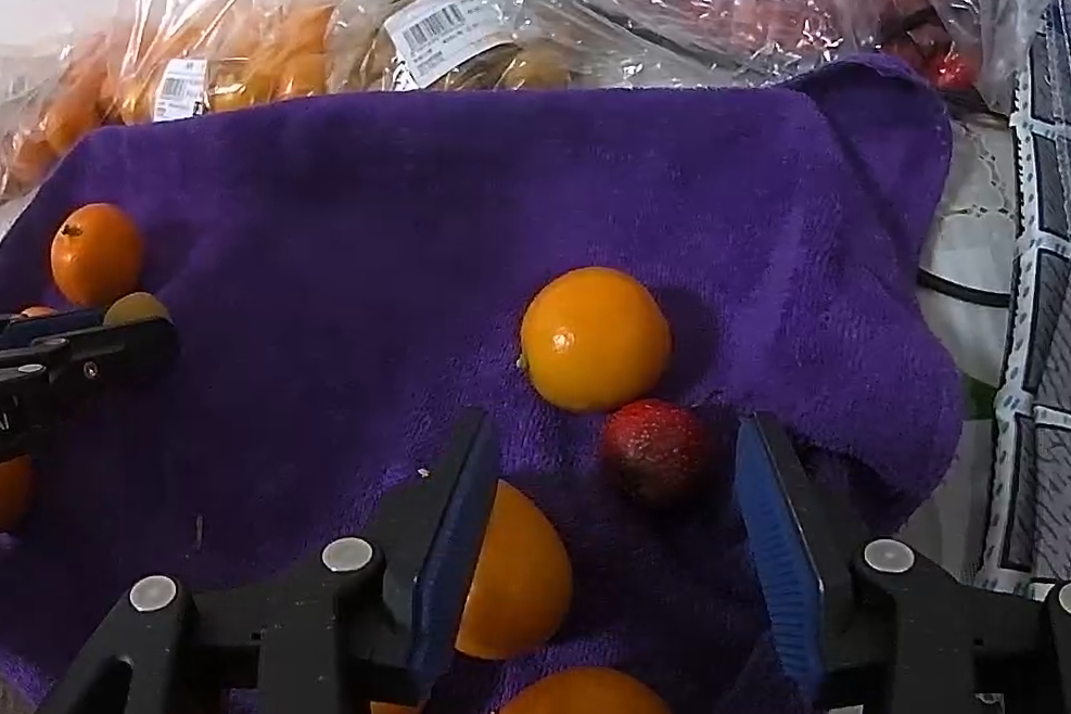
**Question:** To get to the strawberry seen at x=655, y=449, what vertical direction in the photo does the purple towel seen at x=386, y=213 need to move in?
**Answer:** Down

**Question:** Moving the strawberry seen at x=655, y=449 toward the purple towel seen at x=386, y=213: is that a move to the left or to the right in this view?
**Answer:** Left

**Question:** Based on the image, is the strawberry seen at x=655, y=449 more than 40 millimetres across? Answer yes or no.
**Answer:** No

